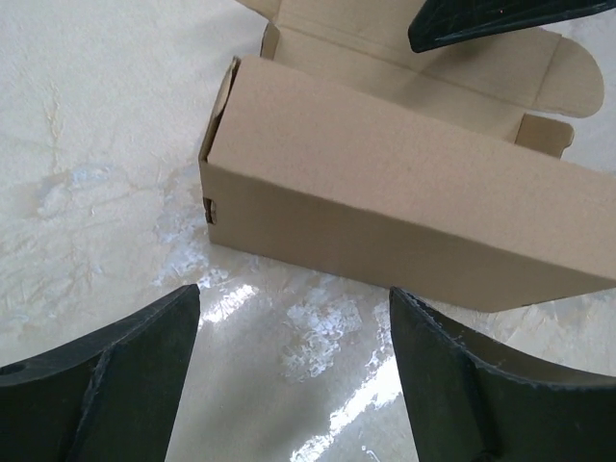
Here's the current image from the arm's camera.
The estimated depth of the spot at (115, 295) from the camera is 19.7 centimeters.
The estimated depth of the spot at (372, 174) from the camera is 14.1 centimeters.
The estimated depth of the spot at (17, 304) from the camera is 18.7 centimeters.
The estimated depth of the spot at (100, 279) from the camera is 19.8 centimeters.
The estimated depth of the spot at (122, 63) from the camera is 24.4 centimeters.
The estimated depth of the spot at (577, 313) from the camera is 25.2 centimeters.
